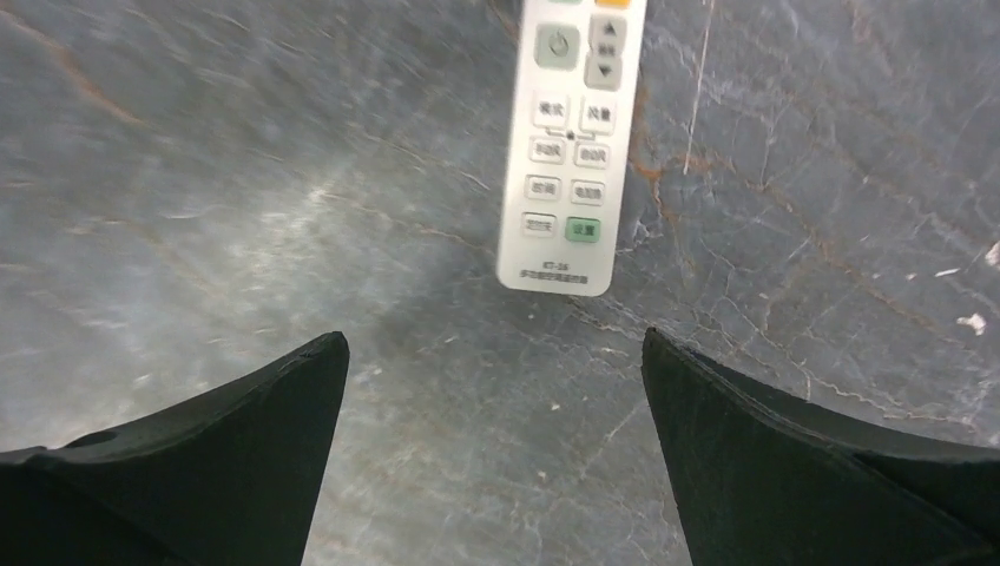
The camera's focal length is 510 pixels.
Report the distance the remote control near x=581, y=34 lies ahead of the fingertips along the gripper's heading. about 67 millimetres
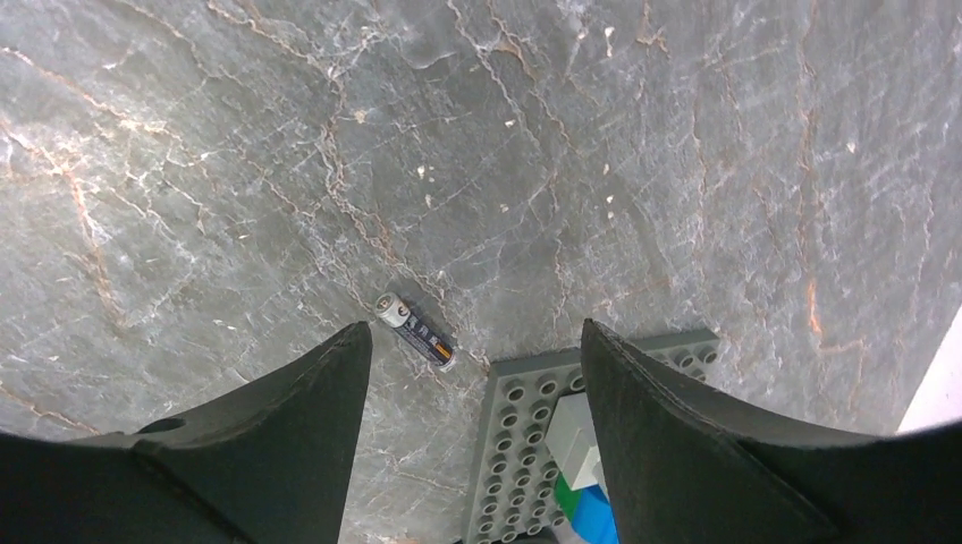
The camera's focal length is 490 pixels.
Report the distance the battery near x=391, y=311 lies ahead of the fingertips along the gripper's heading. about 17 millimetres
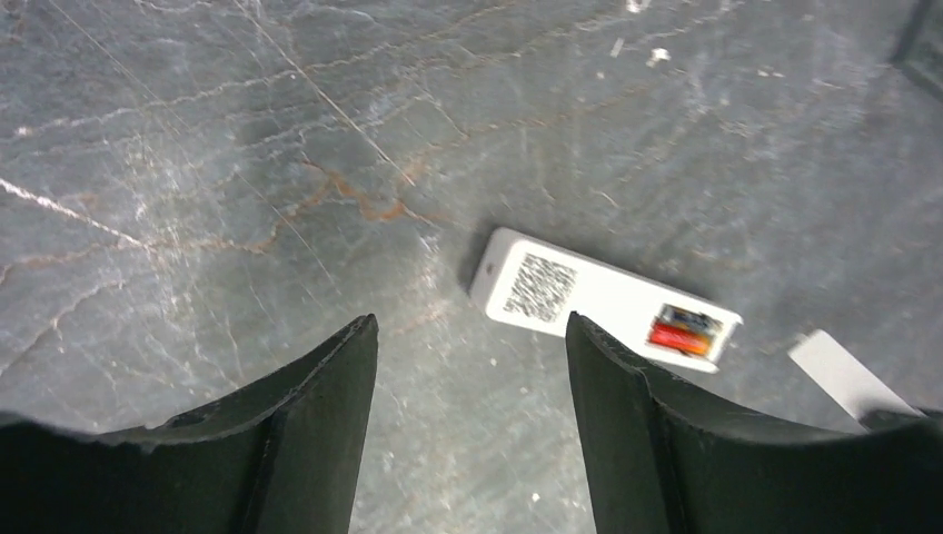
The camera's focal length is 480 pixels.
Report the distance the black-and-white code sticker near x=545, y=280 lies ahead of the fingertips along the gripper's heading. about 41 millimetres
